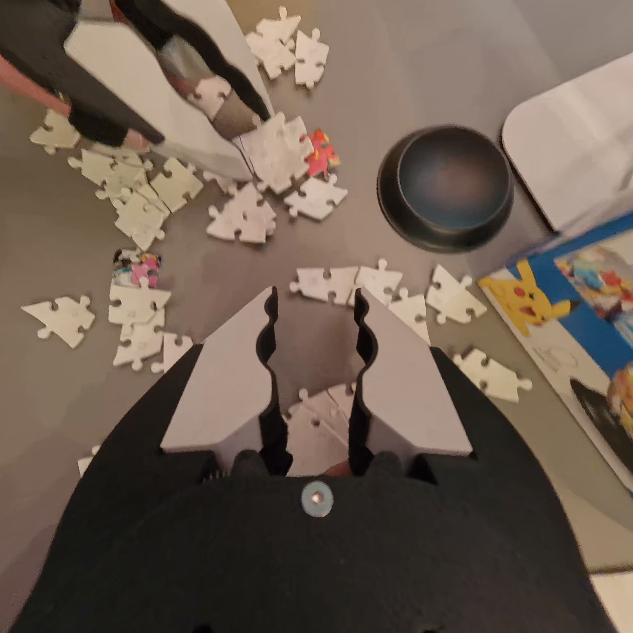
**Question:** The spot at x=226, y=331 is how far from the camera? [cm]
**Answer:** 9.9 cm

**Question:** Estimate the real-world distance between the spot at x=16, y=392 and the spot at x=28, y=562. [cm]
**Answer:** 9.7 cm

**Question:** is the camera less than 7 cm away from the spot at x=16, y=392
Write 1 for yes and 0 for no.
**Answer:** 0

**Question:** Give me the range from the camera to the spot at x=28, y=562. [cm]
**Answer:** 15.2 cm

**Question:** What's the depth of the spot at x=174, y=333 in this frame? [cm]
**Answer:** 16.8 cm

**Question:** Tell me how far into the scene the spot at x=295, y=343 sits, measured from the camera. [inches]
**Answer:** 6.7 in

